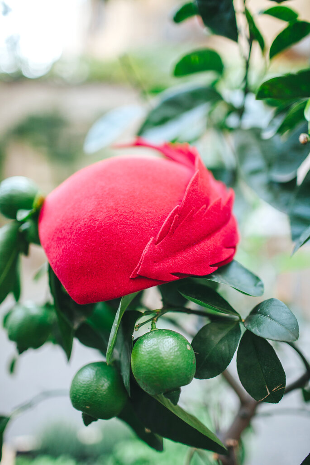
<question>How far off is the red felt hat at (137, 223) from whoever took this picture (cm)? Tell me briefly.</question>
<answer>35.1 centimetres from the camera.</answer>
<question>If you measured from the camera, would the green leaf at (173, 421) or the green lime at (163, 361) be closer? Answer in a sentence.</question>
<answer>The green lime is nearer the lens.</answer>
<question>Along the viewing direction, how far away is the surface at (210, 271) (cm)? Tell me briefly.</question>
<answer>35.9 centimetres or so.</answer>
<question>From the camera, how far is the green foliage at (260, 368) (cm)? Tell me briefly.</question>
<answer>35.3 centimetres.</answer>
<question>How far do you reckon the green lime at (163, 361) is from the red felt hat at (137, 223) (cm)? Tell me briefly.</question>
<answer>Around 11.6 centimetres, point to point.</answer>
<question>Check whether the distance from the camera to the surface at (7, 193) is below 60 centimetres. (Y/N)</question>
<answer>Y</answer>
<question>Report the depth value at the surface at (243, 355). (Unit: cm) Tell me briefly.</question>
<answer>About 36.5 centimetres.</answer>
